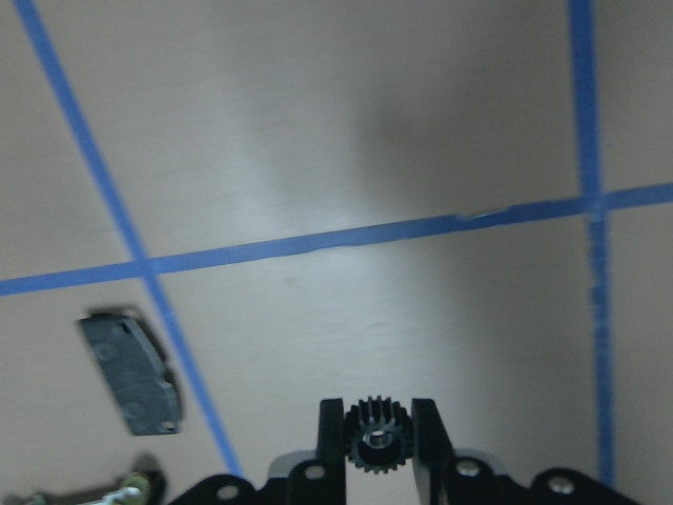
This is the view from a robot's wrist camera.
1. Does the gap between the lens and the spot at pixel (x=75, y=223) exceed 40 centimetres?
No.
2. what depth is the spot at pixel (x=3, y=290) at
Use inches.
The depth is 11.5 inches.
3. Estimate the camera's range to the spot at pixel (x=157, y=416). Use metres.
Roughly 0.310 metres.
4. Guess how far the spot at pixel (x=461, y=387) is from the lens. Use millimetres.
289 millimetres from the camera.
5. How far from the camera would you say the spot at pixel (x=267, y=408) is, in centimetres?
Looks like 31.2 centimetres.
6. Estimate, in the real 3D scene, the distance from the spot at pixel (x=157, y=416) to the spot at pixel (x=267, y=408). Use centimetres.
I get 7.0 centimetres.
